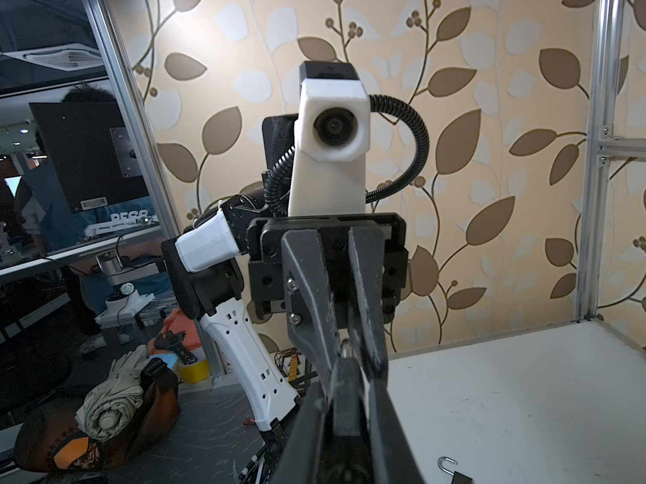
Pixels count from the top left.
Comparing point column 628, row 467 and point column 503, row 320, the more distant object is point column 503, row 320.
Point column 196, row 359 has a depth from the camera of eighty-four centimetres.
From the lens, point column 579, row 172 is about sixty-seven centimetres away.
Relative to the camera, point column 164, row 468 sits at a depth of sixty-two centimetres.
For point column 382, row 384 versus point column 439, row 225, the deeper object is point column 439, row 225.
